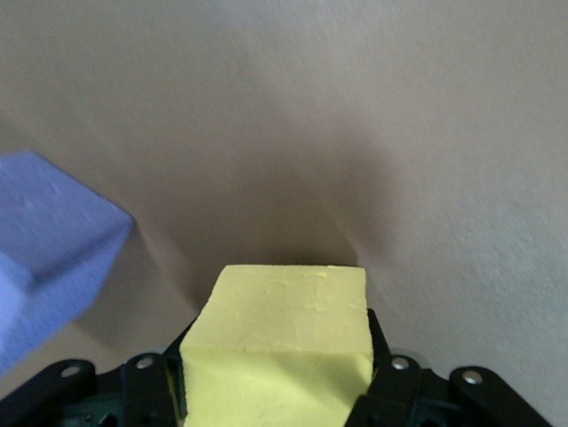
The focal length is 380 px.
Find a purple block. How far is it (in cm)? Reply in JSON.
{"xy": [58, 234], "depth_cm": 14.8}
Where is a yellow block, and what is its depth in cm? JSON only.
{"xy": [276, 350], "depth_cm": 12.0}
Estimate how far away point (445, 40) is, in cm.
14.4
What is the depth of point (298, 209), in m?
0.171
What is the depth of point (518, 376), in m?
0.180
